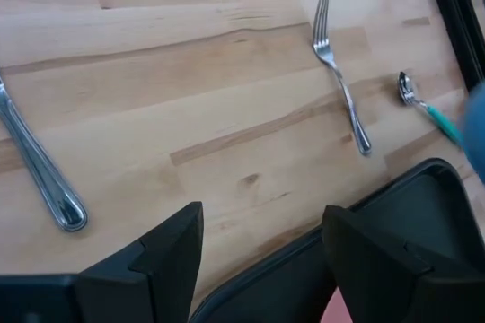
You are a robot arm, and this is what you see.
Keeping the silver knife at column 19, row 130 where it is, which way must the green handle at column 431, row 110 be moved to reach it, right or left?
left
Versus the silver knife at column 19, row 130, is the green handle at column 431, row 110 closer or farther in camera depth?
farther
